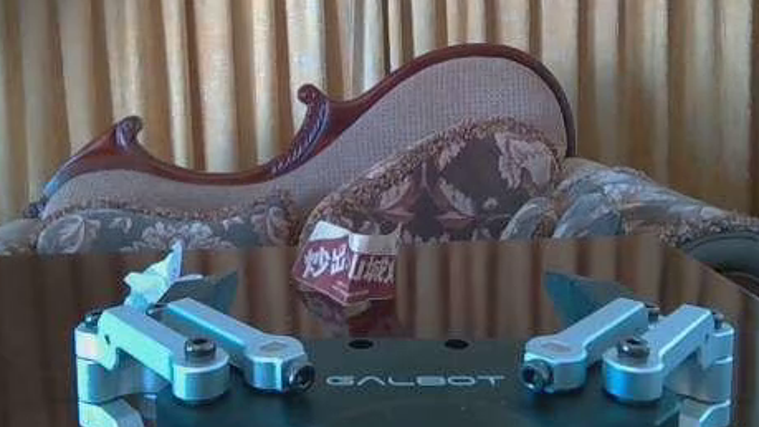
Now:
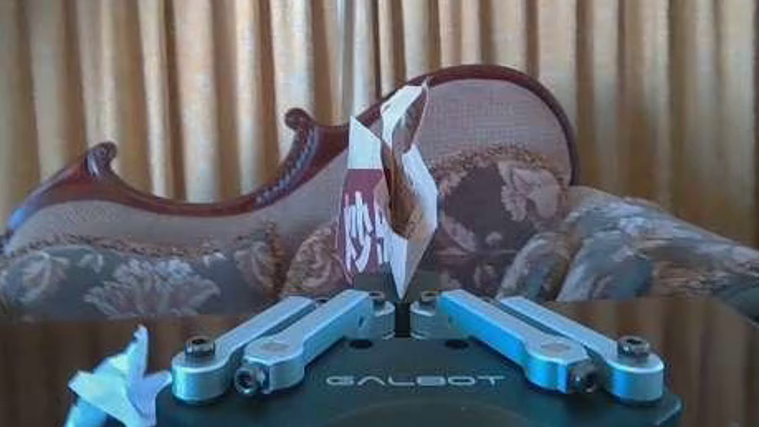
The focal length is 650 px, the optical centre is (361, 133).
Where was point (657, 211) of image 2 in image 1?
[642, 178]
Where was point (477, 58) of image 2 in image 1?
[481, 37]
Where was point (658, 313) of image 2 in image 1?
[606, 247]
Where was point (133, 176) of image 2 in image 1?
[156, 148]
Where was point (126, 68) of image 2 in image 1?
[149, 48]
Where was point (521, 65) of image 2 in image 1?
[524, 44]
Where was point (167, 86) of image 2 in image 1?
[188, 65]
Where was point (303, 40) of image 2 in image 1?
[316, 21]
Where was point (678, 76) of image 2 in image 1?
[677, 55]
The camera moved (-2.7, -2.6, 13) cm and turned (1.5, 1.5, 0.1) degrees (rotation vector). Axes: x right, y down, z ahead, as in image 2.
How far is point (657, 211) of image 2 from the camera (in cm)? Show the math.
Same point in image 1: (642, 178)
Lens distortion: small
Without the rotation = (642, 178) rotated by (-1.5, -1.5, -0.1) degrees = (623, 194)
Parallax in x = 623 - 657 = -34 px
Pixels from centre = 623 - 361 = 262 px
Depth = (focal length · move right - pixels from centre · move ahead) / parallax = (650 · (-2.7) - 262 · 13) / (-34) = (-1755 - 3406) / (-34) = -5161 / (-34) = 151.8 cm
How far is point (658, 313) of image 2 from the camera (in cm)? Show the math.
Same point in image 1: (606, 247)
Lens distortion: small
Without the rotation = (606, 247) rotated by (-1.5, -1.5, -0.1) degrees = (588, 263)
Parallax in x = 588 - 658 = -70 px
Pixels from centre = 588 - 361 = 227 px
Depth = (focal length · move right - pixels from centre · move ahead) / parallax = (650 · (-2.7) - 227 · 13) / (-70) = (-1755 - 2951) / (-70) = -4706 / (-70) = 67.2 cm
